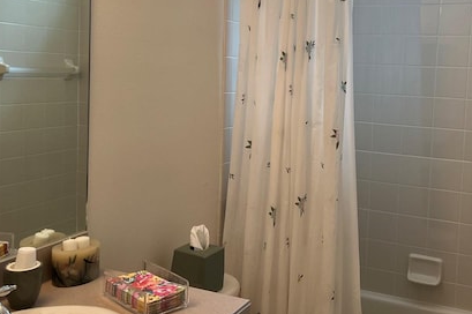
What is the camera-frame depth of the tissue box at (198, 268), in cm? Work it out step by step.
Edge pixels: (171, 268), (224, 268)
Actual size parallel to the image plane ≈ 18.4 cm
Apparent size = 224 − 171 = 53 px
Focal length ≈ 540 px
Distance = focal length × actual size ÷ apparent size = 540 × 18.4 ÷ 53 = 187.5 cm
